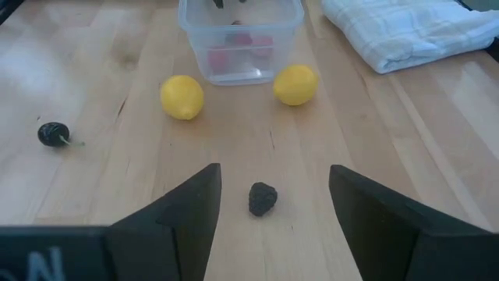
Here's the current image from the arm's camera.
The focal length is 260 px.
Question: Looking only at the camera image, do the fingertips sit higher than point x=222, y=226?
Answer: Yes.

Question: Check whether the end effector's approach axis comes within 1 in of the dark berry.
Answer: no

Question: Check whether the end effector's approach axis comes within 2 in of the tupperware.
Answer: no

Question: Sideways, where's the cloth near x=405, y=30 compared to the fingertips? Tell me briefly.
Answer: Best guess: 7.2 in right.

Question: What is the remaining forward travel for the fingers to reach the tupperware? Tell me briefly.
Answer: Still 6.5 in.

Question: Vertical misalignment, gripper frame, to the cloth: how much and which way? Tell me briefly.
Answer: Approximately 2.9 in up.

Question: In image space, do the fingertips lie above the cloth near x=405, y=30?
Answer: No.

